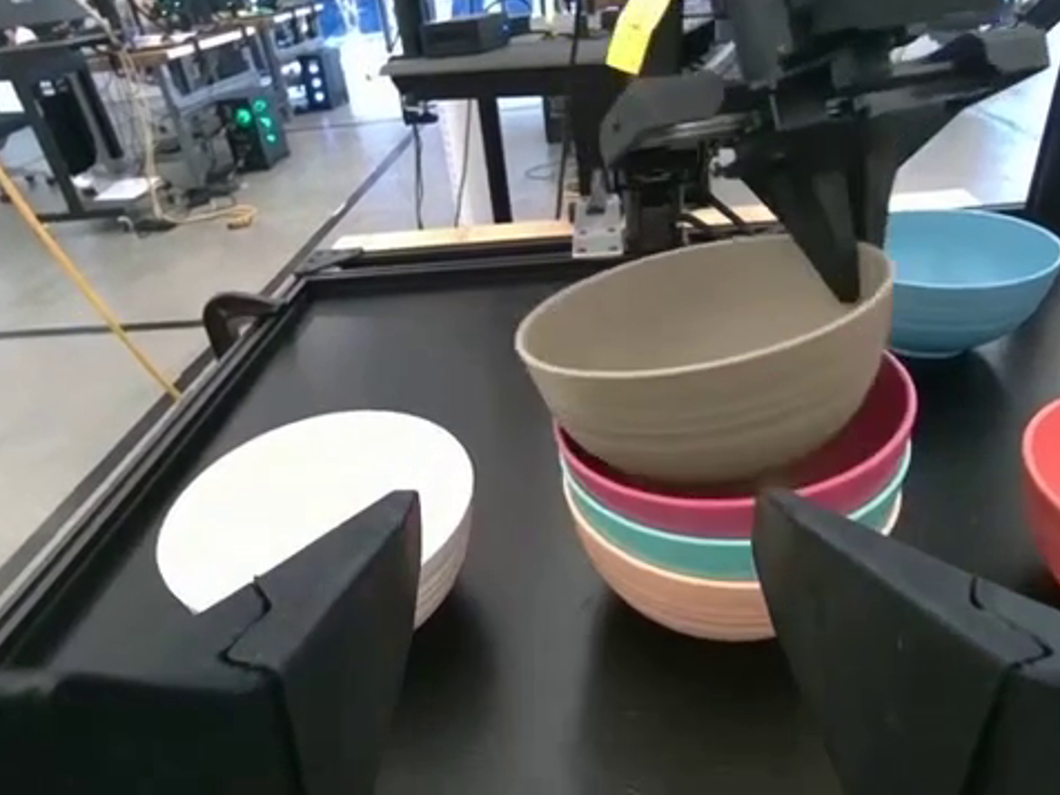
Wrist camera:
Does the taupe bowl @ (689, 330) exceed the width that fits between gripper fingers opened to 50 millimetres?
yes
Down or up: in the picture, where is the magenta bowl @ (680, 513) compared with the taupe bowl @ (689, 330)?
down
If the taupe bowl @ (689, 330) were slid to the teal bowl @ (713, 560), which way would it move in the image, down or up?
down
